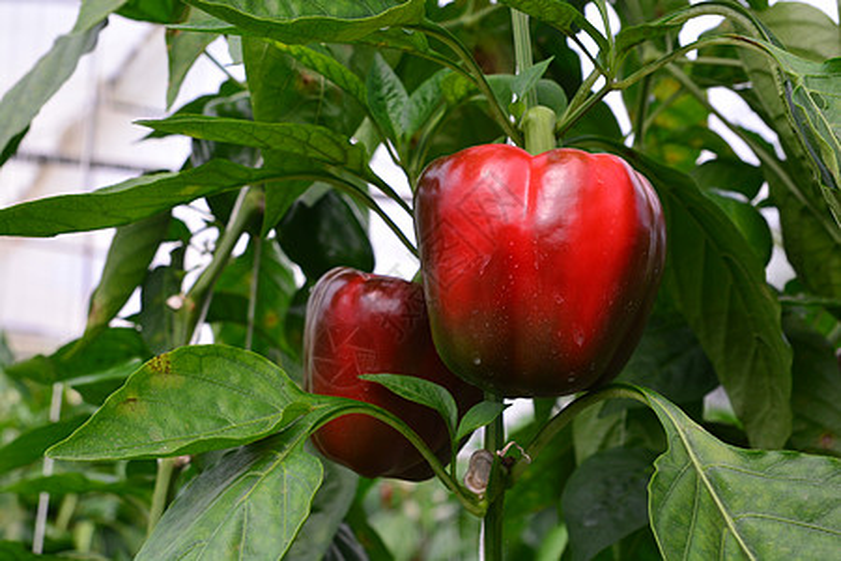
Is the smaller dark red pepper seen at (376, 348) at less than 130 cm from the camera?
yes

Relative to the camera, is the large red bell pepper seen at (537, 266) farther off than the green leaf seen at (724, 303)?
no

Taking depth into account, what's the distance between the large red bell pepper seen at (537, 266) and the smaller dark red pepper seen at (376, 348)? Reply in plain English.
The smaller dark red pepper seen at (376, 348) lies at a distance from the large red bell pepper seen at (537, 266) of about 9.8 cm.

Between the green pepper stem seen at (419, 445) and the green leaf seen at (724, 303), what's the distance? Reply in plain English.
The 3D distance between the green pepper stem seen at (419, 445) and the green leaf seen at (724, 303) comes to 17.5 cm.

I'd like the distance from the camera to the green pepper stem seen at (419, 445). Reply in plain English.
From the look of it, the green pepper stem seen at (419, 445) is 57.6 cm from the camera.

Straight-line distance, the surface at (199, 412) to the surface at (671, 479)? Reply in plain English.
distance from the surface at (199, 412) to the surface at (671, 479) is roughly 16.0 cm

How much is the distance from the surface at (496, 199) to the surface at (477, 307)? Reply in plain English.
The actual distance between the surface at (496, 199) and the surface at (477, 307) is close to 3.8 cm.

How far does the surface at (496, 199) lie from the point of view of this shot? Reply in plain English.
The scene depth at the surface at (496, 199) is 55.2 cm.

